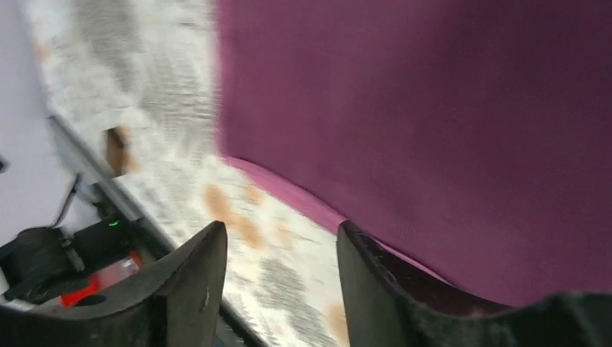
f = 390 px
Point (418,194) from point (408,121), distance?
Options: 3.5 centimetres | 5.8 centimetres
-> 3.5 centimetres
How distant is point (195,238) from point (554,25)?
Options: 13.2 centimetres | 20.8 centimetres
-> 13.2 centimetres
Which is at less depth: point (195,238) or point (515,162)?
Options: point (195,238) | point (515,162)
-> point (195,238)
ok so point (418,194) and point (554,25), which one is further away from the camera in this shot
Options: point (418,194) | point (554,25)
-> point (418,194)
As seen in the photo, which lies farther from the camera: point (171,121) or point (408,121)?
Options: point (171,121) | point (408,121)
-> point (171,121)
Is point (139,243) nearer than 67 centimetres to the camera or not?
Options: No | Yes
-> Yes
